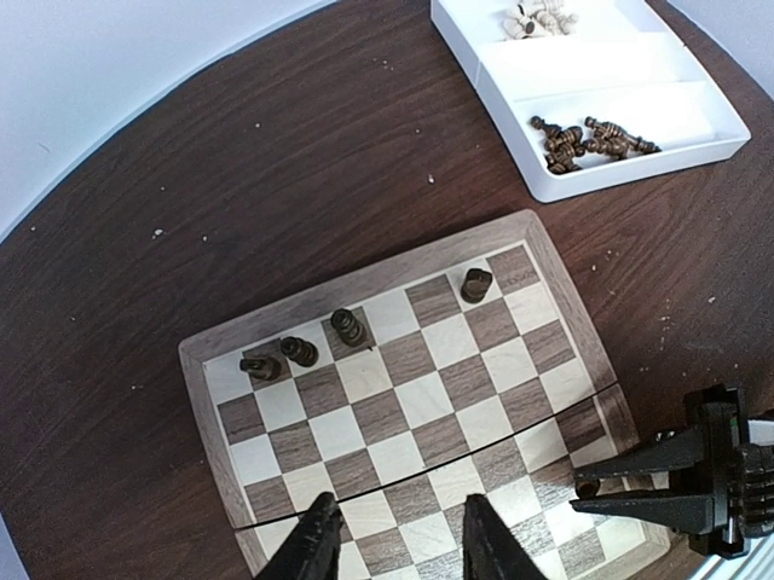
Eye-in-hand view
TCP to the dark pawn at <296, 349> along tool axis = 13.9 cm
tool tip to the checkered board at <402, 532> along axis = 9.1 cm
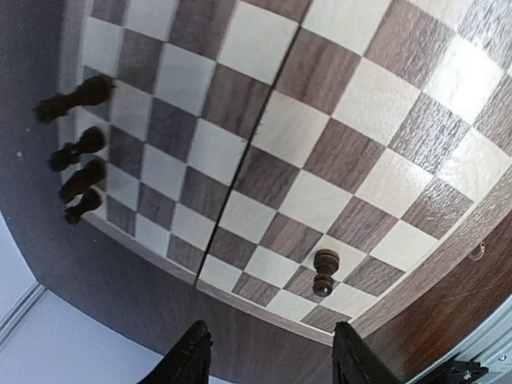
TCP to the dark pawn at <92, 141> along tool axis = 9.3 cm
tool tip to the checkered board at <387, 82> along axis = 5.5 cm
